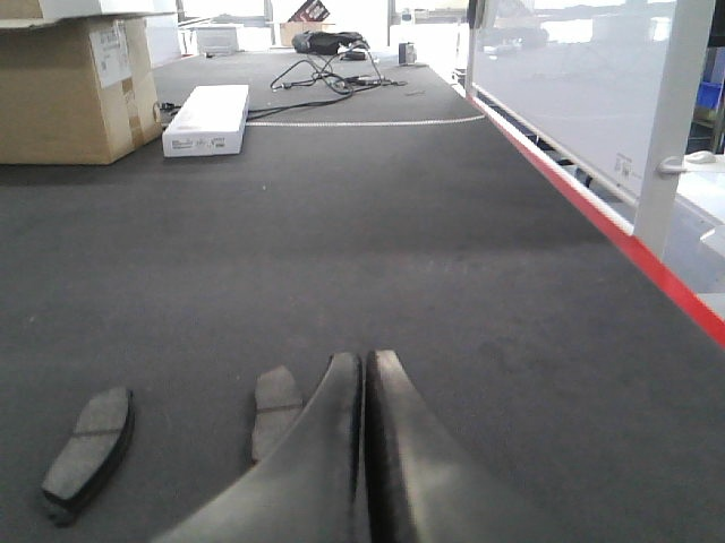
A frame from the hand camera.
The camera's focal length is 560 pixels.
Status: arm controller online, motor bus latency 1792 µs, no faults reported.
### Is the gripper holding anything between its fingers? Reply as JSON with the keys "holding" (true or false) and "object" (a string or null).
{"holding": false, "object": null}

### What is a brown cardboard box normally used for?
It is normally used for packing, storing or shipping goods.

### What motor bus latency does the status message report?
The reported motor bus latency is 1792 µs.

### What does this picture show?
A gripper's closed fingers reach over a dark tabletop with two curved dark grey pieces nearby, and a cardboard box, a white box and tangled cables further back.

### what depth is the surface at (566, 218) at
29.4 inches

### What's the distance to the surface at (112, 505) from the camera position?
13.3 inches

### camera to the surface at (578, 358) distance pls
18.2 inches

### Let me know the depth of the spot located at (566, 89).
37.8 inches

